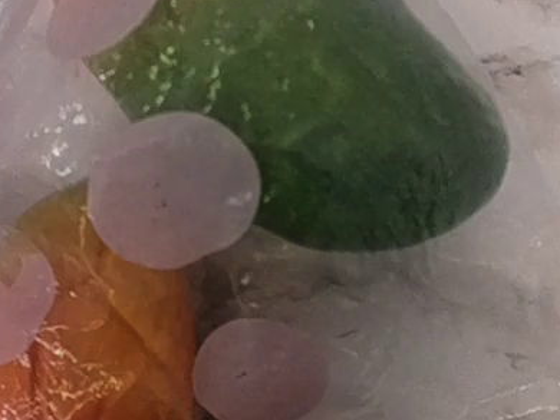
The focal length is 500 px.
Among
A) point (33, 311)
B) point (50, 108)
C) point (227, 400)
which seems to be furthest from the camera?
point (50, 108)

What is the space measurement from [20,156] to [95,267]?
6.9 cm

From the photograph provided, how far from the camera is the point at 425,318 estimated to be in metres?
0.118

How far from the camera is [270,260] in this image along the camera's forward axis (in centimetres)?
12.5

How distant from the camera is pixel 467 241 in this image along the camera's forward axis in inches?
4.66

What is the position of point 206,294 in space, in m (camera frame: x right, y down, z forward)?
(-0.019, 0.022, 0.126)

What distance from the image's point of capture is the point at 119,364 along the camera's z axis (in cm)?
8.4

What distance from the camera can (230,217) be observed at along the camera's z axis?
9.9 centimetres

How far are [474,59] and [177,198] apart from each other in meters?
0.087

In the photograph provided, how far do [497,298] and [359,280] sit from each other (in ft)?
0.118

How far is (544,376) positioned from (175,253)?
0.097 metres

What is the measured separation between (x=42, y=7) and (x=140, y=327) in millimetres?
121

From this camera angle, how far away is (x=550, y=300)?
0.113 metres

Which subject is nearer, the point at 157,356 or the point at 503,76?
the point at 157,356

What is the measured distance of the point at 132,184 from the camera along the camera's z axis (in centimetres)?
9.6

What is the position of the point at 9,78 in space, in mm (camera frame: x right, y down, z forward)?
(-89, -44, 143)

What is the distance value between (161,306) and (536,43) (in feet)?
0.390

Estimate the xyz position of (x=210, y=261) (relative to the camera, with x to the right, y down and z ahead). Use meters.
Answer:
(-0.018, 0.013, 0.127)

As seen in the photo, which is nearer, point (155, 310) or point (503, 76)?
point (155, 310)

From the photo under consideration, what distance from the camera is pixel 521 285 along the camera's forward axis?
115 mm

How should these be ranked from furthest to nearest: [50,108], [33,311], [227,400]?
[50,108], [227,400], [33,311]

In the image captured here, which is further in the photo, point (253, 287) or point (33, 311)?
point (253, 287)

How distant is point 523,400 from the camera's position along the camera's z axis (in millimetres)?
111
